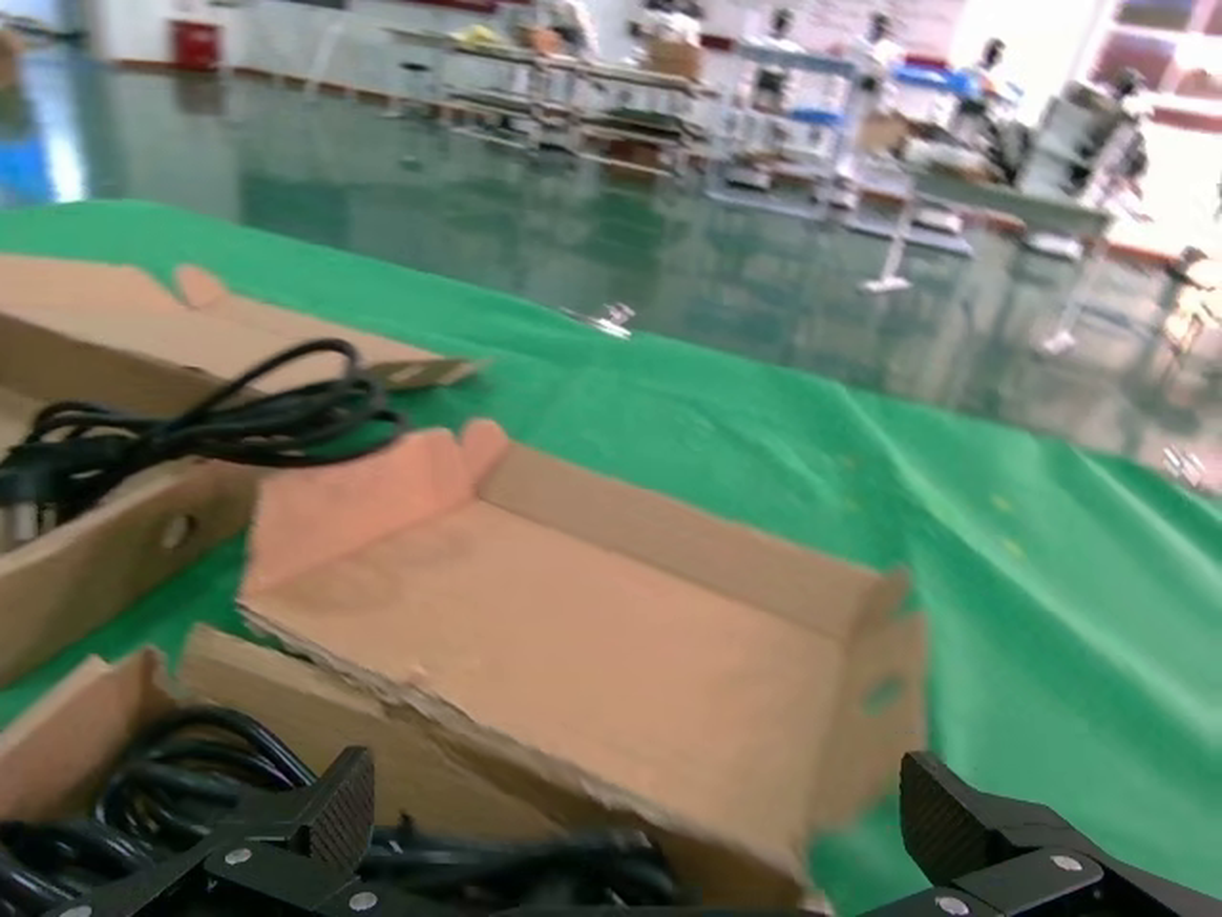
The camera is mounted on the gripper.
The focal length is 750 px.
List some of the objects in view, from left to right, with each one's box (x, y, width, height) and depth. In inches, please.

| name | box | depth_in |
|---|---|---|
| brown cardboard box | [0, 256, 472, 428] | 17.8 |
| black cable | [0, 338, 407, 199] | 13.5 |
| brown cardboard box | [0, 629, 800, 275] | 9.0 |
| black cable | [0, 820, 157, 59] | 8.2 |
| black cable | [6, 707, 679, 206] | 9.7 |
| red bin | [170, 21, 51, 50] | 226.5 |
| brown cardboard box | [241, 420, 683, 461] | 12.8 |
| brown cardboard box | [521, 27, 40, 28] | 207.6 |
| brown cardboard box | [603, 139, 61, 44] | 210.0 |
| brown cardboard box | [645, 38, 58, 42] | 195.5 |
| brown cardboard box | [855, 113, 56, 42] | 152.0 |

